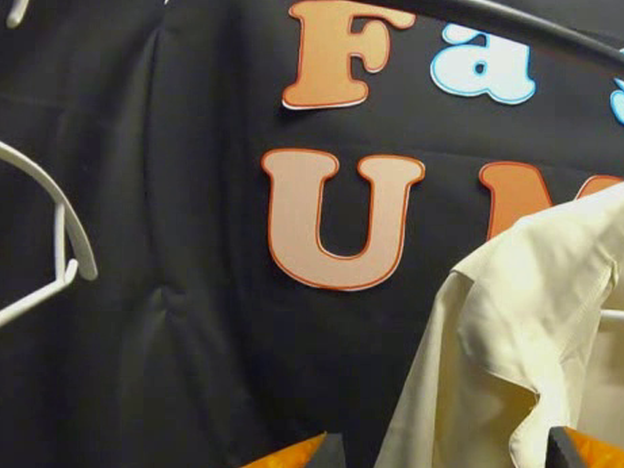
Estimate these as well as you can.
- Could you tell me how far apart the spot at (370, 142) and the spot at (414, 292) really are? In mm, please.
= 362
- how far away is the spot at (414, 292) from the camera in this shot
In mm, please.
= 862
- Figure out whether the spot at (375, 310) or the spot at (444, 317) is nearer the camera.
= spot at (444, 317)
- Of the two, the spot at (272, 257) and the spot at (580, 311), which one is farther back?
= spot at (272, 257)
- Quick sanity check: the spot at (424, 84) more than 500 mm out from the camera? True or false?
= True.
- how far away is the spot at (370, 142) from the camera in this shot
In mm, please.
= 859
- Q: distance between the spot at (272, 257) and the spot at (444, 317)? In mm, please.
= 636
